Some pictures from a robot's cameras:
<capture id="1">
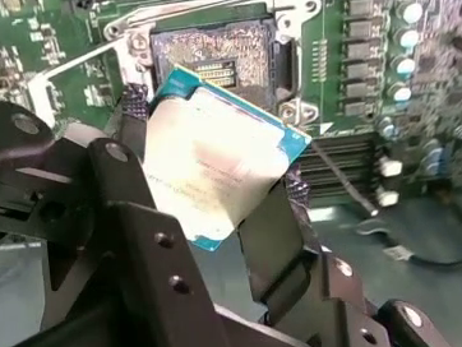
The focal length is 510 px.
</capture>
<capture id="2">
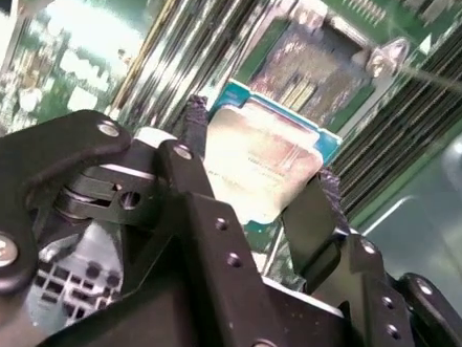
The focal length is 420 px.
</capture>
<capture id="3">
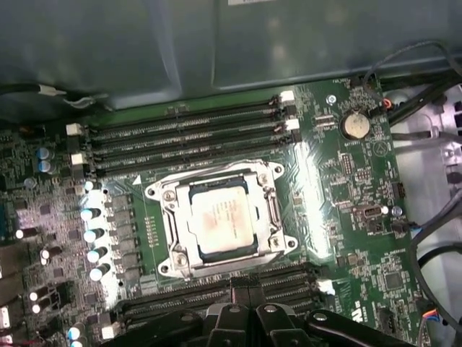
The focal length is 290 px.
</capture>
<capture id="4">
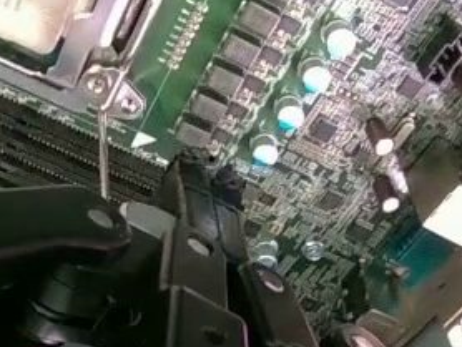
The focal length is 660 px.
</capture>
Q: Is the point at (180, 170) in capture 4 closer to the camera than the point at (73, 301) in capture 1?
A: No.
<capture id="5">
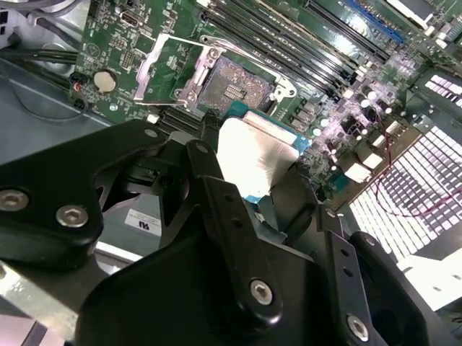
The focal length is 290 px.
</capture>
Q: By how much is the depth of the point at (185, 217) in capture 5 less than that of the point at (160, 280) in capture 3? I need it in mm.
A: 111 millimetres.
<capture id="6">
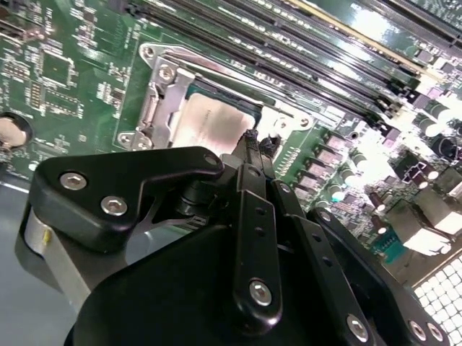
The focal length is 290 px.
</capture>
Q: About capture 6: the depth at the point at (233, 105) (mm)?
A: 157 millimetres.
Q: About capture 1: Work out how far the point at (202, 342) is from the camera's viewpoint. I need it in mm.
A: 68 millimetres.
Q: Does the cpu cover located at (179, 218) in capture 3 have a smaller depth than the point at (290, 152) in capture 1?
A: No.
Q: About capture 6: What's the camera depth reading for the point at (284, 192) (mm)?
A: 119 millimetres.
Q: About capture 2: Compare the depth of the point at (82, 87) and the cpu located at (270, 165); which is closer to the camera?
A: The cpu located at (270, 165).
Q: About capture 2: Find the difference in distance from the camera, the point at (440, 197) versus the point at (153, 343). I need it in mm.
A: 165 millimetres.
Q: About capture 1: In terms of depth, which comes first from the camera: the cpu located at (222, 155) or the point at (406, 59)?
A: The cpu located at (222, 155).
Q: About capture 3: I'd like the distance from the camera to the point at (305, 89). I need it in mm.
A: 221 millimetres.
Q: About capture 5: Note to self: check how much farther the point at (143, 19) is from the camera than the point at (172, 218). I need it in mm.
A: 138 millimetres.
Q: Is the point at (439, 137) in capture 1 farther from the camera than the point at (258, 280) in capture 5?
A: Yes.
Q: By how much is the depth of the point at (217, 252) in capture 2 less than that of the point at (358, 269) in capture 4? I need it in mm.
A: 166 millimetres.
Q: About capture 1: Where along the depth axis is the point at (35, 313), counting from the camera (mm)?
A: 253 millimetres.
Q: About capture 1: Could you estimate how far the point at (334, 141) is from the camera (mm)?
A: 287 millimetres.
